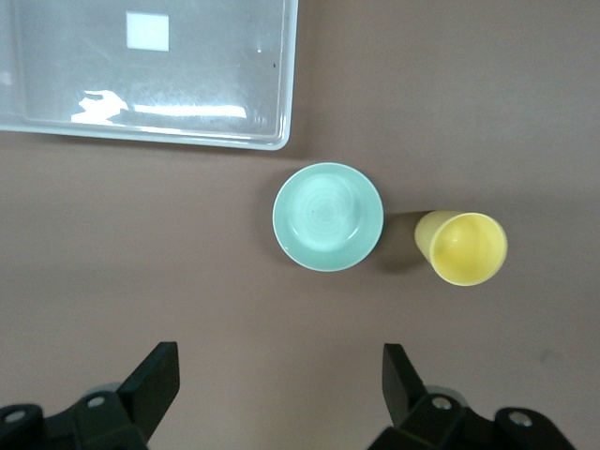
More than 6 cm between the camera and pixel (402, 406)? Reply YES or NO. YES.
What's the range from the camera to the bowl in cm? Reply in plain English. The camera is 43.7 cm from the bowl.
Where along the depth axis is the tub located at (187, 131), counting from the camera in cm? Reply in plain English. That's 41.6 cm.
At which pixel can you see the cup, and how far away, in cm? (461, 249), 41.8 cm
